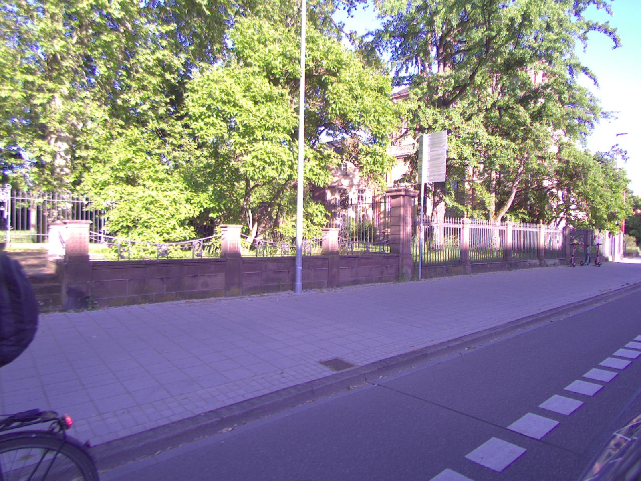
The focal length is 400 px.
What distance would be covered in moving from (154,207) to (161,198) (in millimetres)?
322

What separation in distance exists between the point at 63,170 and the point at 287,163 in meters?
17.7

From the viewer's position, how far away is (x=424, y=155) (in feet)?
41.6

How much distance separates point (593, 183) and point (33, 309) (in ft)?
91.6

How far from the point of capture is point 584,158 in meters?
21.0

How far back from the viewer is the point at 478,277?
45.6 ft

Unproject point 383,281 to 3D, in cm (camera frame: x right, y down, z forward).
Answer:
(187, 116, 1189)

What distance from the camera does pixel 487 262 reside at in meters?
16.2

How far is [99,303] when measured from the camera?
6851mm

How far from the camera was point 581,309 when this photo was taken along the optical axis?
9.43 m

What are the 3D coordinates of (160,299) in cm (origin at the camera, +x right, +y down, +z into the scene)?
(-307, 110, 756)

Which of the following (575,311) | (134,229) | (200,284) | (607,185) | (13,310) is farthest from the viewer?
(607,185)

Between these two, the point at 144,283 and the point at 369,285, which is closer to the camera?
the point at 144,283

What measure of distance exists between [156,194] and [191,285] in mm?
3308

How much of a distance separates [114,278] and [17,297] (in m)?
1.49

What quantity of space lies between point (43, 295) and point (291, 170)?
5.96 m

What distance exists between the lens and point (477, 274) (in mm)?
14575

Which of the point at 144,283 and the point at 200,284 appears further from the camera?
the point at 200,284

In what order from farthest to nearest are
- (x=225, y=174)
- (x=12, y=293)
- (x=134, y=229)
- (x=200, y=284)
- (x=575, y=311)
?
(x=225, y=174)
(x=134, y=229)
(x=575, y=311)
(x=200, y=284)
(x=12, y=293)

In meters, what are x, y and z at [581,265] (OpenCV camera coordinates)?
(13.17, 1.22, 20.63)

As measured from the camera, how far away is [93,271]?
6779mm

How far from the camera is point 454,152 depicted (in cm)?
1555

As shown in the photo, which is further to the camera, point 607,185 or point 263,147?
point 607,185
